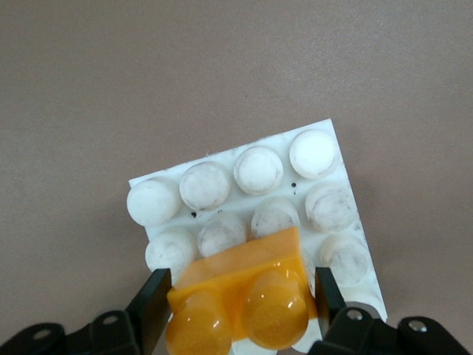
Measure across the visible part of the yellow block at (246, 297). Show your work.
Actual size ≈ 5.5 cm
Opposite edges: (174, 314), (307, 283)
Size in pixels = √((307 − 174)² + (314 − 283)²) = 137 px
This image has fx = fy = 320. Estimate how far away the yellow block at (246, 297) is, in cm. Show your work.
Depth = focal length × actual size ÷ size in pixels = 320 × 5.5 ÷ 137 = 12.8 cm
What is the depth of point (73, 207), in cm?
20.2
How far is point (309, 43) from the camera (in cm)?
18.3
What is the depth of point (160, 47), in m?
0.19
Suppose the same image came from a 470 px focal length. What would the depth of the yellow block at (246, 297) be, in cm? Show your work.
Depth = focal length × actual size ÷ size in pixels = 470 × 5.5 ÷ 137 = 18.9 cm
